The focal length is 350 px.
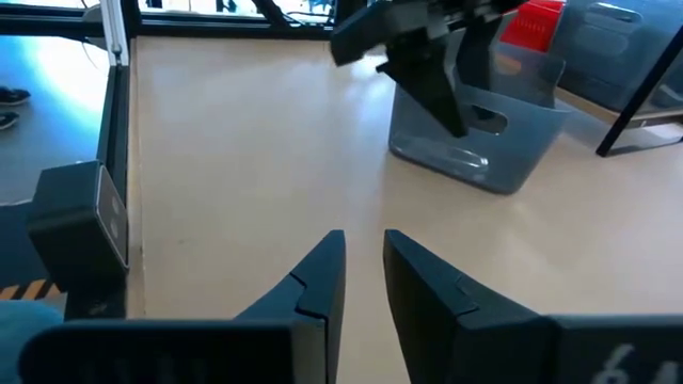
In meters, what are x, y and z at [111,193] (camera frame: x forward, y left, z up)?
(0.175, 0.117, 0.000)

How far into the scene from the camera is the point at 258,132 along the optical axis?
0.327 metres

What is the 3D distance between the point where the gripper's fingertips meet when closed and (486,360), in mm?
58

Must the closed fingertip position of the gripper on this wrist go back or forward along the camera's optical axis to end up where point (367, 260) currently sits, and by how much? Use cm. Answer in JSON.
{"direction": "forward", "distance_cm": 10.9}

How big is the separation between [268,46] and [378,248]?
421mm

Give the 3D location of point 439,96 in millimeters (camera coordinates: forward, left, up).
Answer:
(238, -66, 66)

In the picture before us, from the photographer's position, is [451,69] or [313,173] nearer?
[451,69]

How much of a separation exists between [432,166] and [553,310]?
0.148 m

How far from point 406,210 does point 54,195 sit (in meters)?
0.206

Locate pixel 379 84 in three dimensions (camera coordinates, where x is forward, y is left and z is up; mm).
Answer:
(468, -50, 146)

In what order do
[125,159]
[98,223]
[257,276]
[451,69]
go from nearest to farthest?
[98,223], [257,276], [451,69], [125,159]

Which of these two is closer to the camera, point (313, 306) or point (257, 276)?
point (313, 306)

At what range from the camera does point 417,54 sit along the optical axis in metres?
0.214

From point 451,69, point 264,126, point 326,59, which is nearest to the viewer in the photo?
point 451,69

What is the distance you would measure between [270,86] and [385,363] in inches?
13.32

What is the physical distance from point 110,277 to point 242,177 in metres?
0.121

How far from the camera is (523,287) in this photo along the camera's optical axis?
21.8 centimetres

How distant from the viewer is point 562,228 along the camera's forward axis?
272mm

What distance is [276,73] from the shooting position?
453mm

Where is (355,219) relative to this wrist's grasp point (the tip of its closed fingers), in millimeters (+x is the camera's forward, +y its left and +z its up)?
(139, 1, 1)

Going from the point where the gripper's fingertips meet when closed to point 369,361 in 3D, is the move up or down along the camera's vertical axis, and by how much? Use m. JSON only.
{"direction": "down", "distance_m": 0.062}

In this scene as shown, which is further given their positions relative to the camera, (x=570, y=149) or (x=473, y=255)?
(x=570, y=149)

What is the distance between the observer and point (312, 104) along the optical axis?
15.47 inches

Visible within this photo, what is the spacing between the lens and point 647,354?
3.7cm

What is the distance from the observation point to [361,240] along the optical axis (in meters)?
0.231

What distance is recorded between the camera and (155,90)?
0.368 meters

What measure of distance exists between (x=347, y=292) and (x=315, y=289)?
0.134 metres
